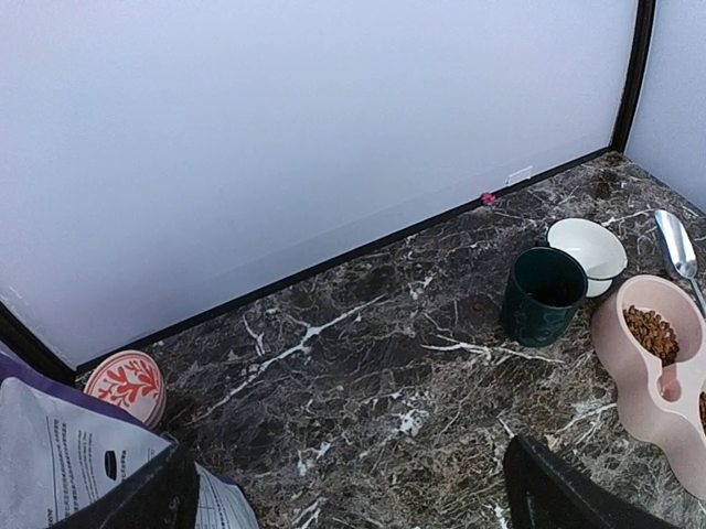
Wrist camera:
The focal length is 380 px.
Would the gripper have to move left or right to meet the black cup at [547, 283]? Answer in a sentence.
Measured against the claw, the black cup at [547, 283] lies right.
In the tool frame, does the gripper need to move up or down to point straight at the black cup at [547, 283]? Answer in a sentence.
To aim directly at the black cup at [547, 283], the end effector must shift, in its own frame, down.
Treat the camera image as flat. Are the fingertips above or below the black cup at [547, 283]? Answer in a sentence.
The fingertips appear below the black cup at [547, 283] in the camera image.
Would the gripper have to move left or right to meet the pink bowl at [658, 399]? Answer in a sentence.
Measured against the claw, the pink bowl at [658, 399] lies right.
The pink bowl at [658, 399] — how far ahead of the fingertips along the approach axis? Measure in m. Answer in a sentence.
In the gripper's forward direction, the gap from the tips to the pink bowl at [658, 399] measures 0.133m.
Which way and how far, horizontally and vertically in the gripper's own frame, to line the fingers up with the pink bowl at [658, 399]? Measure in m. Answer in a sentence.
Aligning the claw with the pink bowl at [658, 399] in the tool frame takes 0.310m right and 0.144m down.
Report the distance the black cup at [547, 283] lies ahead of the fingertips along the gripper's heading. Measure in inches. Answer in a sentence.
The fingertips would draw even with the black cup at [547, 283] after a forward move of 11.7in.
